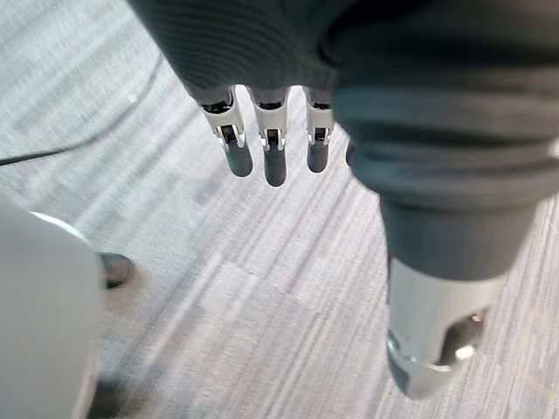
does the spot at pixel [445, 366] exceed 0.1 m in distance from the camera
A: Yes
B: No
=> B
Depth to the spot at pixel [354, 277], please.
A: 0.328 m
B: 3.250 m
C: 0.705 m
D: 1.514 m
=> C
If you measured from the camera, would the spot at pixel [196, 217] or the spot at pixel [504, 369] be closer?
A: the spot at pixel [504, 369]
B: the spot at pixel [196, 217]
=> B
